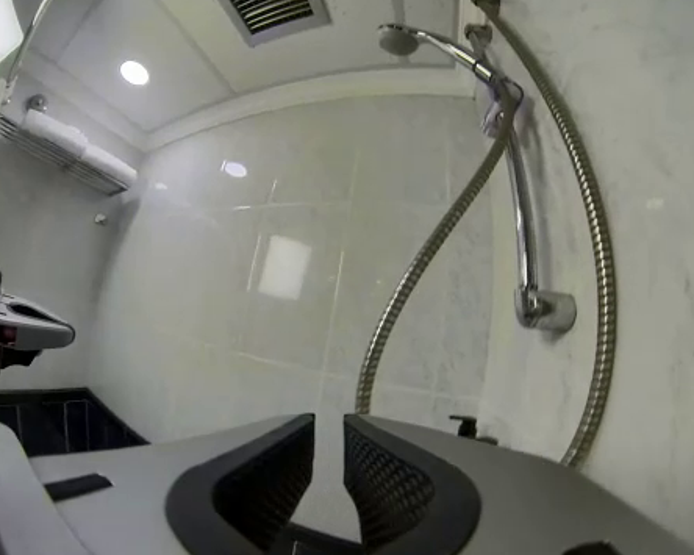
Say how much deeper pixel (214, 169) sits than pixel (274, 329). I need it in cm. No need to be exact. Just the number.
19
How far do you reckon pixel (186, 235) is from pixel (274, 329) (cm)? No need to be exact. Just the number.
47
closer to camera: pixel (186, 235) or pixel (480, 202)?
pixel (480, 202)
